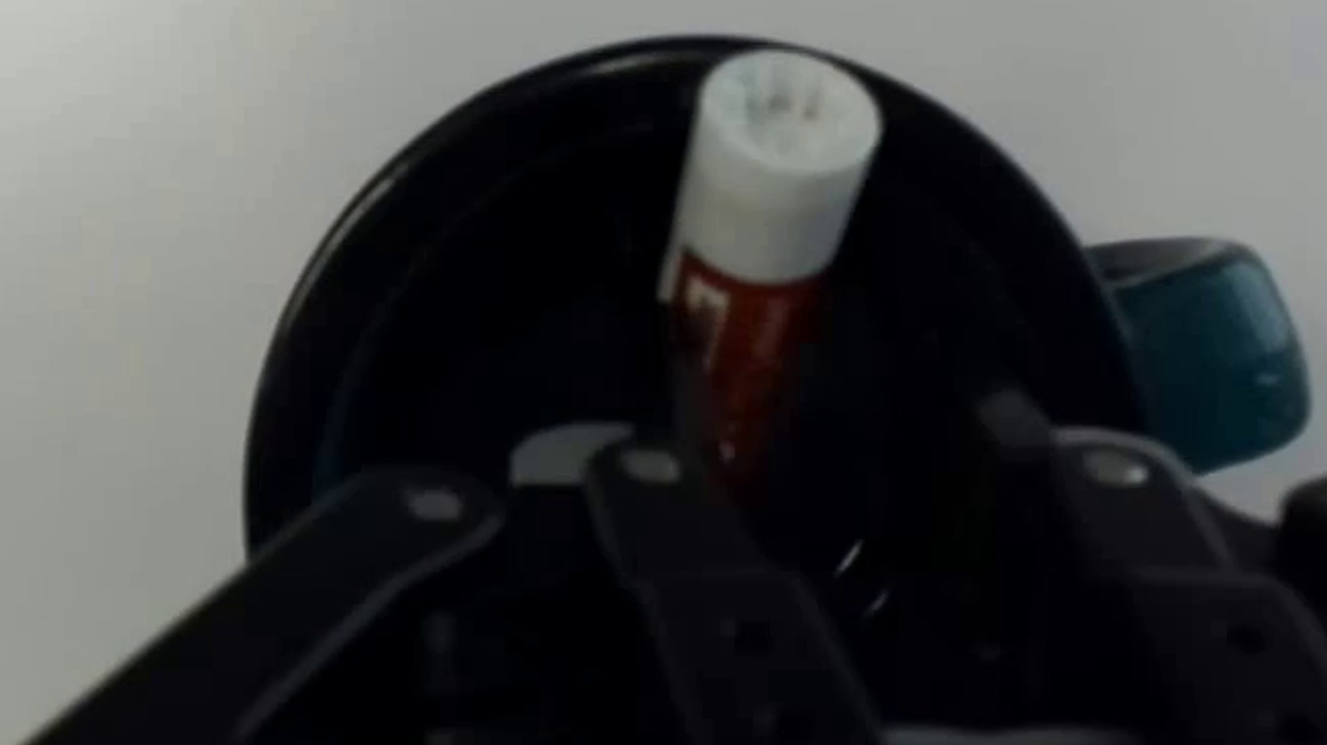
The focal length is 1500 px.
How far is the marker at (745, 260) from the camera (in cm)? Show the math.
Real span ≈ 1.6 cm
Edges: (672, 235), (820, 287)
Apparent span = √((820 − 672)² + (287 − 235)²) = 157 px
Depth = focal length × real span ÷ apparent span = 1500 × 1.6 ÷ 157 = 15.3 cm
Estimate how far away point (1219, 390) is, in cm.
17.3
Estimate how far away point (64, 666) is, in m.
0.260
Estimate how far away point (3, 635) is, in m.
0.260
